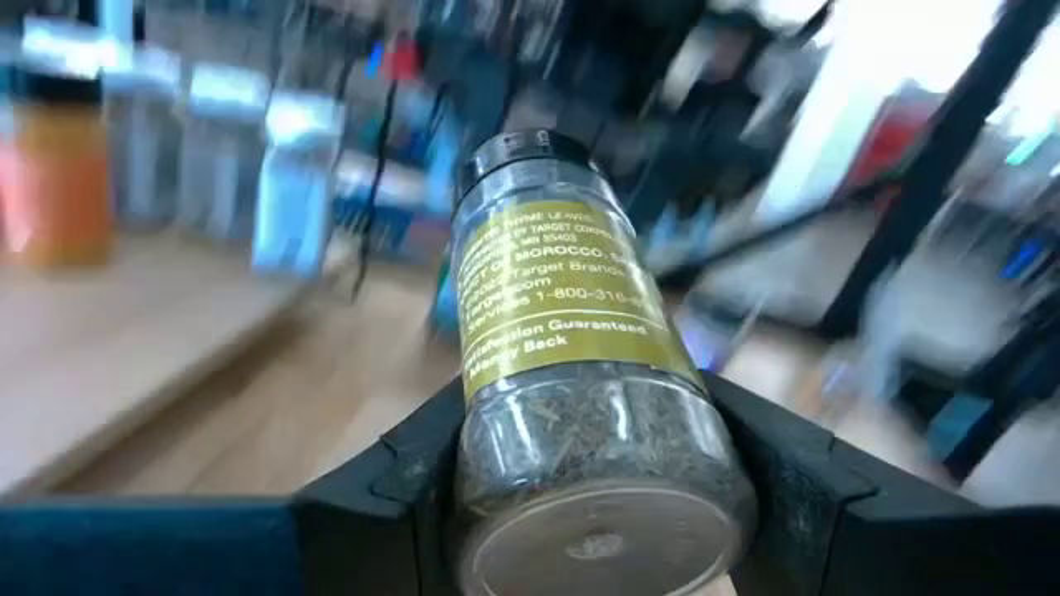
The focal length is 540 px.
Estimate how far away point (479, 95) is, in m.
0.26
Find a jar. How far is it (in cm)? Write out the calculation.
Position in the image: (53, 146)
Edge pixels: (56, 73), (56, 265)
Size in pixels = 265 - 73 = 192 px
Actual size ≈ 10.1 cm
Depth = focal length × actual size / size in pixels = 540 × 10.1 / 192 = 28.4 cm
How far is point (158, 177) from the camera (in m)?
0.35
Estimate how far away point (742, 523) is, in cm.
7.4
